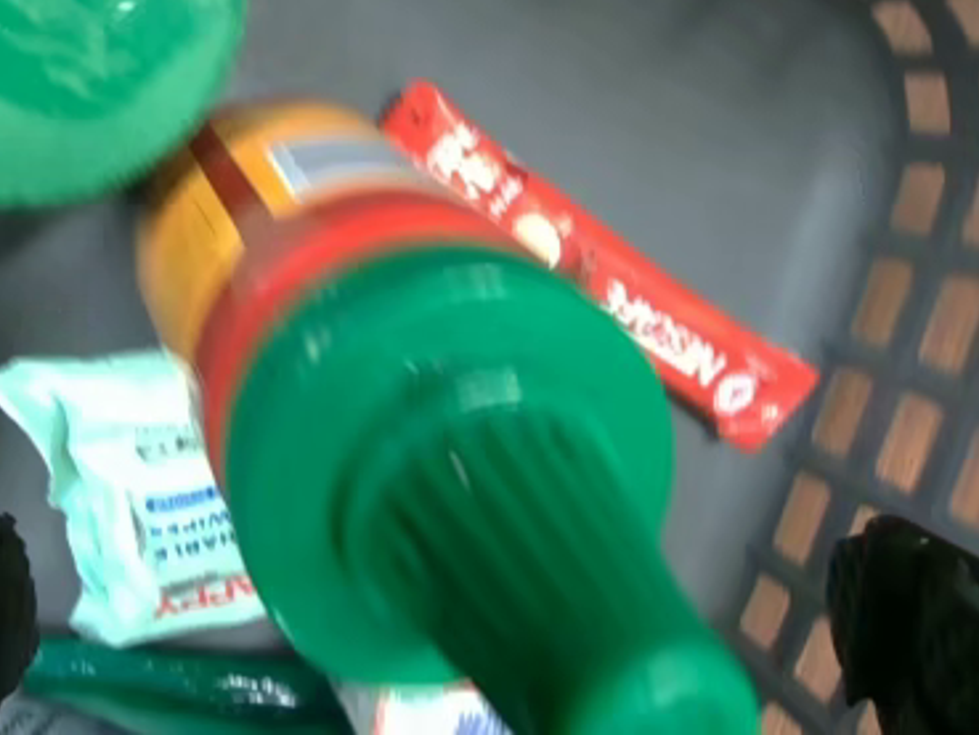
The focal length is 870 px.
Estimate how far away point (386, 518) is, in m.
0.091
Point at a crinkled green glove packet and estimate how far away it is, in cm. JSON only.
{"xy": [104, 412], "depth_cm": 18.9}
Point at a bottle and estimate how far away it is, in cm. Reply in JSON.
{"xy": [439, 428], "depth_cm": 9.0}
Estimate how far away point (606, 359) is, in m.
0.103
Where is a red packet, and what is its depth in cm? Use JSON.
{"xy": [741, 378], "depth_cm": 25.6}
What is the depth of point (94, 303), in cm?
20.4
